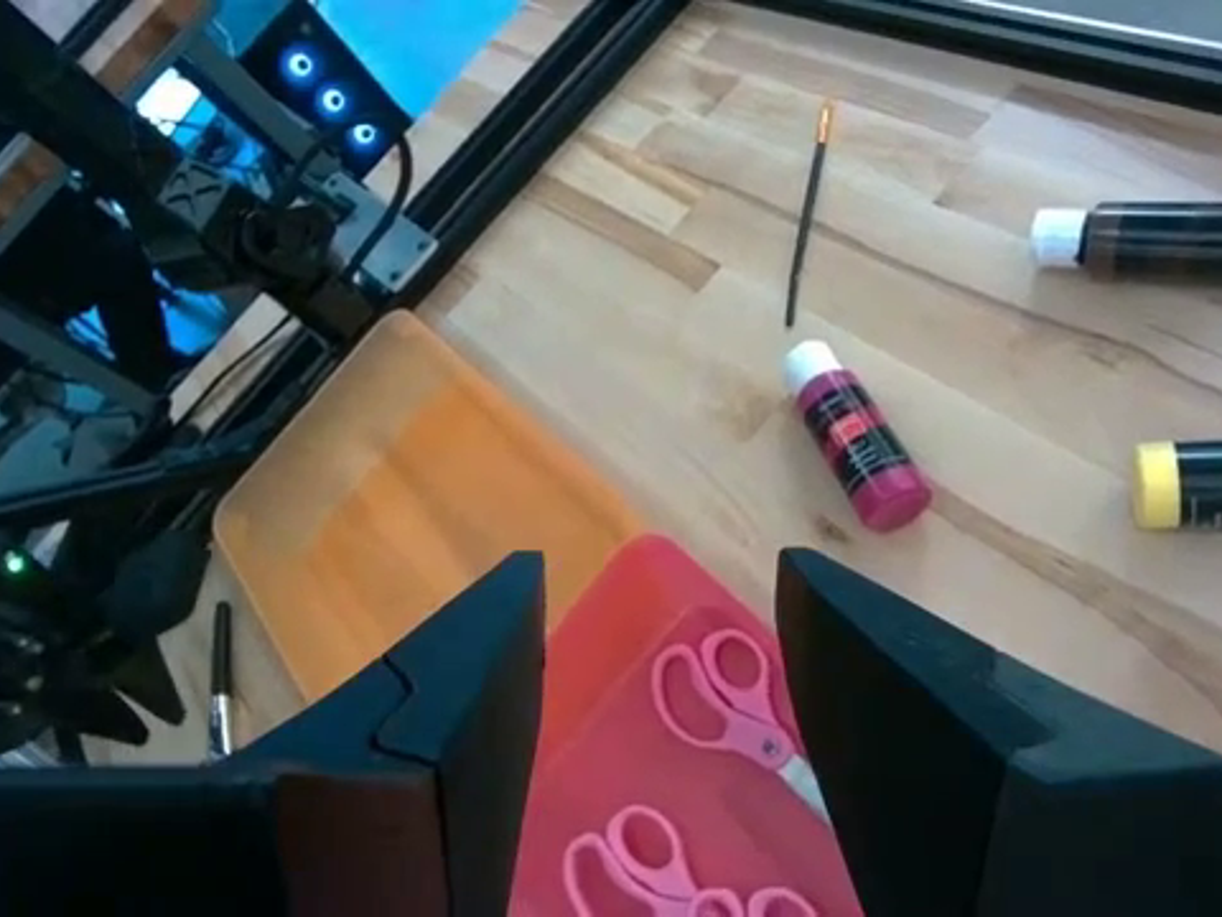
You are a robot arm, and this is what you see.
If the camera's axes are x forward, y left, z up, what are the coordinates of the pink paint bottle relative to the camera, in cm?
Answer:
(36.1, -12.6, -1.7)
